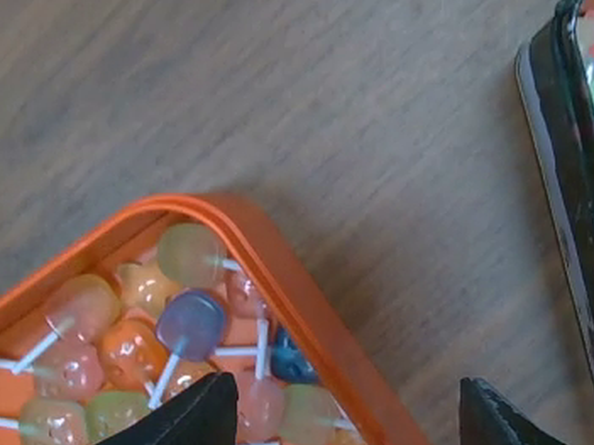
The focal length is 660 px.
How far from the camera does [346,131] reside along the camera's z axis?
221 mm

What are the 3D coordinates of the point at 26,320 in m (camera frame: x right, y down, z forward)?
(-0.089, 0.033, 0.228)

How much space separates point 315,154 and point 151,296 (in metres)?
0.07

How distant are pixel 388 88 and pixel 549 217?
0.225 feet

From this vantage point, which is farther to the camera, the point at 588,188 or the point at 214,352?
the point at 214,352

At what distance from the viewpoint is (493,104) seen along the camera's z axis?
0.705 feet

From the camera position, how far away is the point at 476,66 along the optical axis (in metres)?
0.21

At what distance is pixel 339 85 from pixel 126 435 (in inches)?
5.73

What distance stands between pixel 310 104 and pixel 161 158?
53mm

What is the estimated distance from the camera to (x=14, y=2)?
0.758ft

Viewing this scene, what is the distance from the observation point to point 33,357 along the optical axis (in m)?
0.23

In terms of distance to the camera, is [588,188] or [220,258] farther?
[220,258]

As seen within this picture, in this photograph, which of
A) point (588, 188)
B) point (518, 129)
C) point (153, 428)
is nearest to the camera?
point (153, 428)

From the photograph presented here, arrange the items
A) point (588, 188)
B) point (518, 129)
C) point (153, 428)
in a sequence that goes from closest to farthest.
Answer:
point (153, 428), point (588, 188), point (518, 129)

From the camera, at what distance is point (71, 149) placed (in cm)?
23.1

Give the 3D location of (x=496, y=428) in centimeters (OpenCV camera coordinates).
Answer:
(3.2, 3.3, 10.1)

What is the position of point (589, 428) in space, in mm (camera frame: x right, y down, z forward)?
(103, 73, 217)

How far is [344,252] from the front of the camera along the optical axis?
0.22 metres

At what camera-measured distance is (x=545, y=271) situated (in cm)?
21.5

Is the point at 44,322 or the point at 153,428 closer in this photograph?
the point at 153,428

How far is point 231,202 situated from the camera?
0.20 meters

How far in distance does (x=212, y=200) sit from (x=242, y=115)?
0.05 m

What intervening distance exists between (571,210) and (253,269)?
9.9 cm
